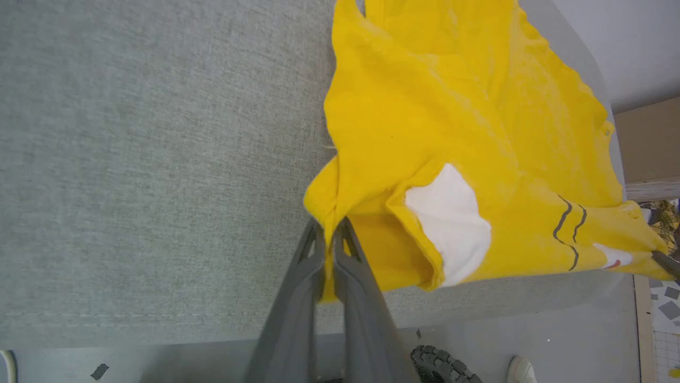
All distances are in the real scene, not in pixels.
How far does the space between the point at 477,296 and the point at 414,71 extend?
0.639 ft

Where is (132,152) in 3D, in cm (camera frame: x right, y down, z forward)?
(-8.4, -1.3, 10.5)

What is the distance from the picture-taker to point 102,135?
100mm

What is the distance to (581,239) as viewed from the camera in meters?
0.243

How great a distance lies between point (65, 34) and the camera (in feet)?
0.307

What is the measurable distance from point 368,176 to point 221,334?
0.105 m

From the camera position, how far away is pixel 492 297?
0.774 feet

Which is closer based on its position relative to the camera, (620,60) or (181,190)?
(181,190)

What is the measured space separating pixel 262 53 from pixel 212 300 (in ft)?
0.399

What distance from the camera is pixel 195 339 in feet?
0.394

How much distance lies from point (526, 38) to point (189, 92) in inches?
12.10

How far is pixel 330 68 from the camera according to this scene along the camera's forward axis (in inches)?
5.69

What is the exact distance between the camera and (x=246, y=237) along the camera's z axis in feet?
0.425

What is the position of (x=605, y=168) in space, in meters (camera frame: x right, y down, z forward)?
(0.339, -0.019, 0.323)

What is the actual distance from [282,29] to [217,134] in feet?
0.207

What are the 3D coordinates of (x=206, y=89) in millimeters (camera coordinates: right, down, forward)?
(-59, -42, 117)

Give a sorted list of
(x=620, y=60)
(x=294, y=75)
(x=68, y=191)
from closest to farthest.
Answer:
(x=68, y=191)
(x=294, y=75)
(x=620, y=60)

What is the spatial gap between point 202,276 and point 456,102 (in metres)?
0.164

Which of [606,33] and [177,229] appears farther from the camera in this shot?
[606,33]

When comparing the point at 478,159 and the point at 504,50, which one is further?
the point at 504,50

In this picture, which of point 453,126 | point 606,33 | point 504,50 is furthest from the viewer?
point 606,33

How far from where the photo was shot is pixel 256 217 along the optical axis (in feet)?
0.431

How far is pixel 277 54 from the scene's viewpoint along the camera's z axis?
0.430 ft
